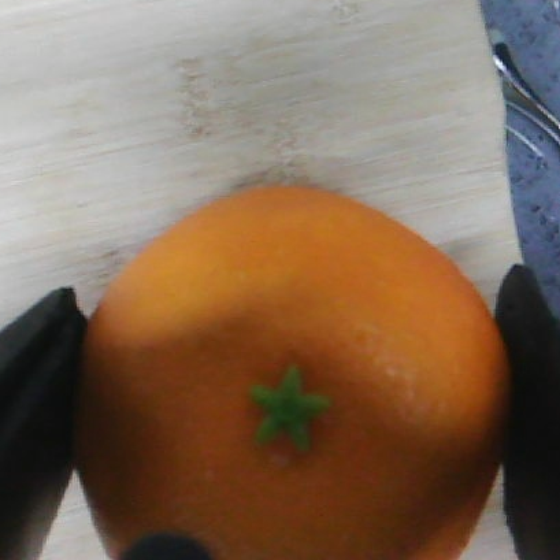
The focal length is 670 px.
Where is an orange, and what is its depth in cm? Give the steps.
Location: (281, 286)
Endpoints: (82, 373), (507, 373)
Span in the image = 507 - 82 = 425 px
Physical span ≈ 6.5 cm
Distance = focal length · physical span / span in the image = 670 · 6.5 / 425 = 10.2 cm
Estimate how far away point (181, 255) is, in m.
0.104
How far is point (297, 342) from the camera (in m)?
0.093
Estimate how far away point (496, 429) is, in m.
0.100
